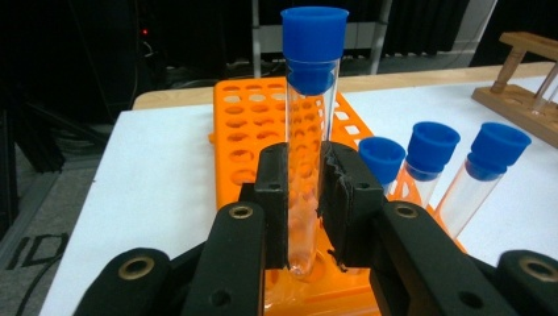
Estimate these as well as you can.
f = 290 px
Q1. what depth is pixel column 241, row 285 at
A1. 5.1 cm

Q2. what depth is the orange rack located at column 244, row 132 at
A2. 22.7 cm

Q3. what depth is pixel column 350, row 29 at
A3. 169.4 cm

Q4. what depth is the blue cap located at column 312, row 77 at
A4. 6.4 cm

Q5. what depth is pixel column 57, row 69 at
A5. 107.8 cm

